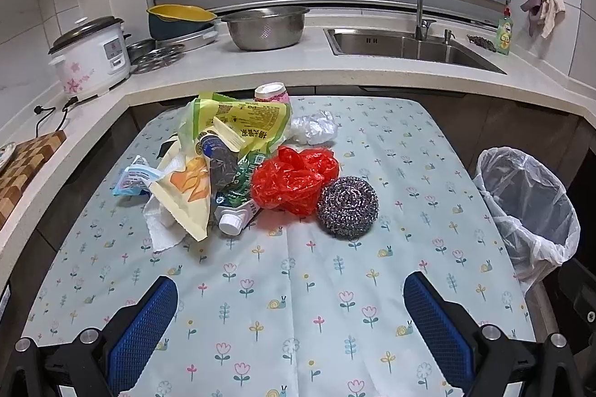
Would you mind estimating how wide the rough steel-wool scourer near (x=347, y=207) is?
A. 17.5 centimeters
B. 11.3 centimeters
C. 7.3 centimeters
C
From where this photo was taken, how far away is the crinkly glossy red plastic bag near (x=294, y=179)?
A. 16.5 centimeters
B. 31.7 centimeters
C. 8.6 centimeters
B
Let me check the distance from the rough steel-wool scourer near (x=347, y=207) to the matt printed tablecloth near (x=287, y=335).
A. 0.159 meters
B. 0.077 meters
A
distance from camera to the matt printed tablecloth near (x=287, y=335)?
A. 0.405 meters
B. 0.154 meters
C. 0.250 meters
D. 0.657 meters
C
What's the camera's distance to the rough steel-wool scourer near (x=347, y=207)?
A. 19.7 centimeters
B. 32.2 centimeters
B
